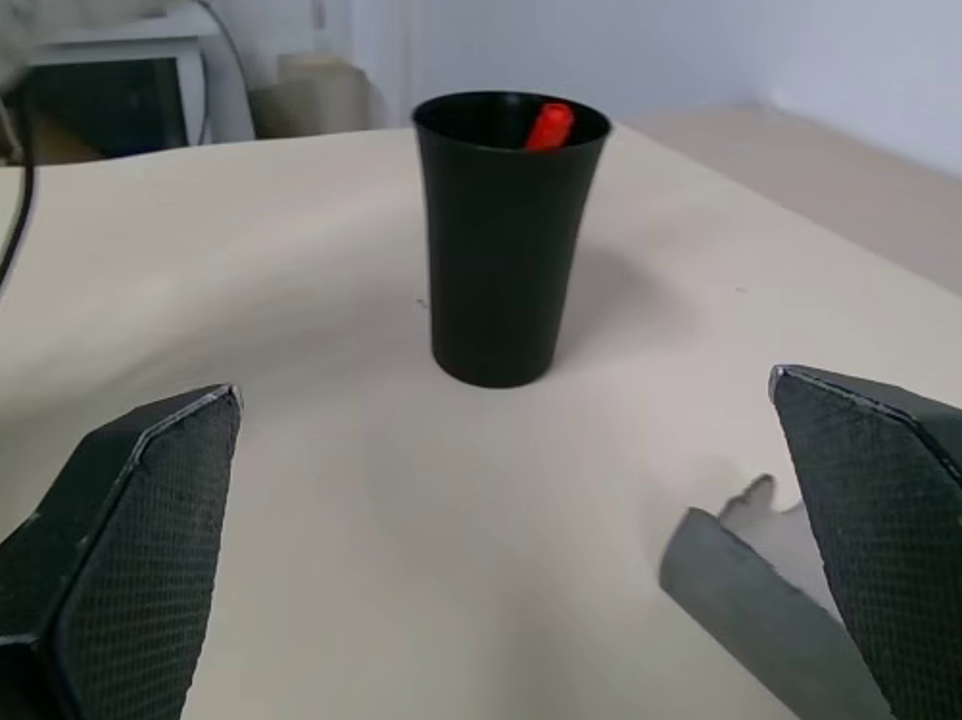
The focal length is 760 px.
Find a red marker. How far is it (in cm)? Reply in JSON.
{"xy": [555, 120], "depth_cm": 28.1}
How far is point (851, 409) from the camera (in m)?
0.08
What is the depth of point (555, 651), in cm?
22.7
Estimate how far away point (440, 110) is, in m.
0.33
